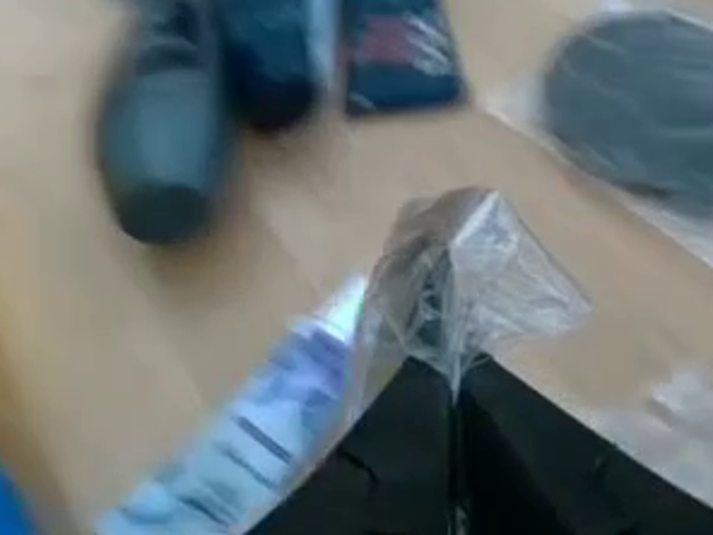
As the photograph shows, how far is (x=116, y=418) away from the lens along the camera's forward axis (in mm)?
237

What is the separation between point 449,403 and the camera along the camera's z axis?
0.088 m

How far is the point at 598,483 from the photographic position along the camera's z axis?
68mm

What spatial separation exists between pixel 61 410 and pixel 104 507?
0.111ft

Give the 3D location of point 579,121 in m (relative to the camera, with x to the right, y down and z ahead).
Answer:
(0.078, -0.051, 0.273)

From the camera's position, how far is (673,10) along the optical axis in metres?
0.300

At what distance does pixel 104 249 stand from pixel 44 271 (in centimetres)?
2.1

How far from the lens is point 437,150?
27.7 cm

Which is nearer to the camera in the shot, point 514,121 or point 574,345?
point 574,345

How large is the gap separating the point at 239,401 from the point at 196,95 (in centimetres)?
9.6

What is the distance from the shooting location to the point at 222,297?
25.4 centimetres

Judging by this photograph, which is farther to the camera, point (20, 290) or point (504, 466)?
point (20, 290)

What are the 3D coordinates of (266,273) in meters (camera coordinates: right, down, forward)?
(-0.030, 0.002, 0.257)

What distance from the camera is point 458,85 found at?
0.285 metres

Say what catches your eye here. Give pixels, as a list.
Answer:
- clear wrap (451, 271)

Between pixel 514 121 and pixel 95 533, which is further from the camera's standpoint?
pixel 514 121

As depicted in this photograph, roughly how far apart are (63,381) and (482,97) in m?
0.175

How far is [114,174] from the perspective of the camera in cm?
23.5
